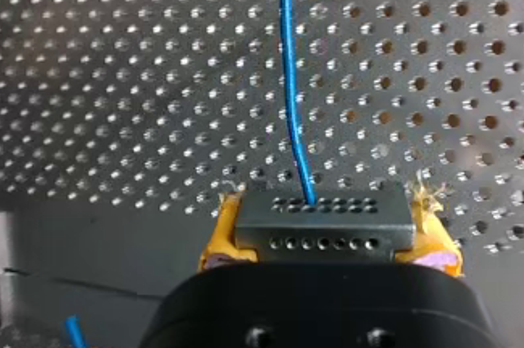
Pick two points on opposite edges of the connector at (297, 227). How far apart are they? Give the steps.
Actual size ≈ 4.3 cm
Opposite edges: (233, 232), (411, 219)
Size in the image = √((411 − 233)² + (232 − 219)²) = 178 px
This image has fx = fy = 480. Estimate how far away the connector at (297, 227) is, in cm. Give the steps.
Distance from the camera = focal length × actual size ÷ size in the image = 480 × 4.3 ÷ 178 = 11.6 cm
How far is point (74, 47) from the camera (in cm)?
34.4
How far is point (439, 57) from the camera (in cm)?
27.0
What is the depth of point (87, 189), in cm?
35.8
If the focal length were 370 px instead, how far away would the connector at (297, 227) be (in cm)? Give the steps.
Distance from the camera = focal length × actual size ÷ size in the image = 370 × 4.3 ÷ 178 = 8.9 cm
